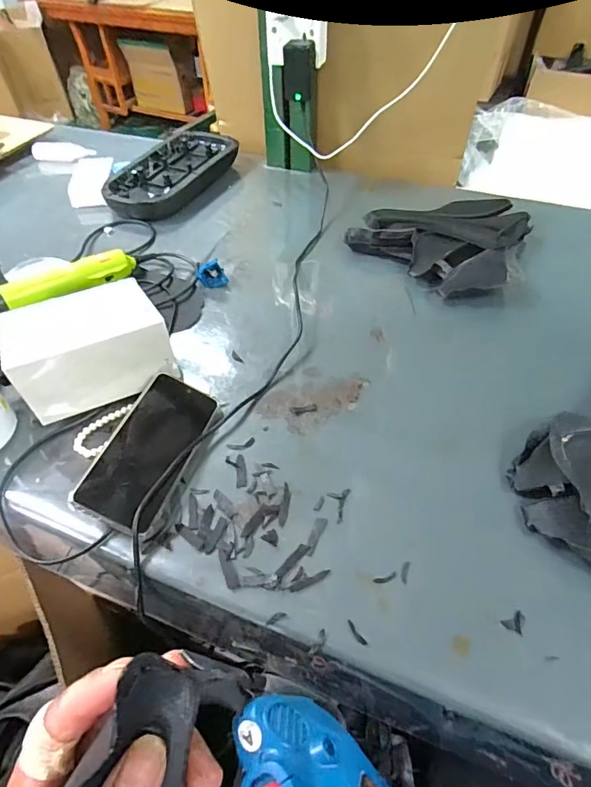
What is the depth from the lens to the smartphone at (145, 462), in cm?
45.3
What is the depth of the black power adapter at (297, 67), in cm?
70.4
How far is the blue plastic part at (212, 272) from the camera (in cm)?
64.5
